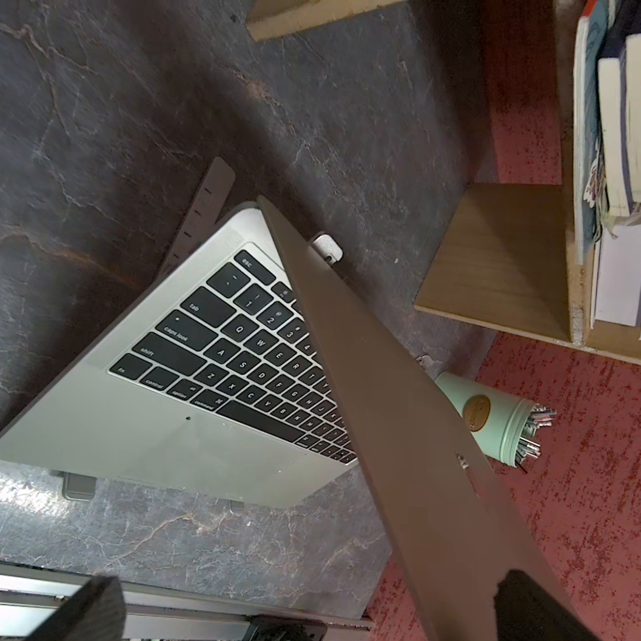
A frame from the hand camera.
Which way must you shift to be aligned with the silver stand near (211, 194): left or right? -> Relative to my fingers, the silver stand near (211, 194) is on my left.
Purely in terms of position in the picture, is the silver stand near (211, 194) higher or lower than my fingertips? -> In the picture, the silver stand near (211, 194) appears higher than the fingertips.
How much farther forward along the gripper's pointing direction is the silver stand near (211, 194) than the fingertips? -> The fingertips would draw even with the silver stand near (211, 194) after a forward move of 26 cm.
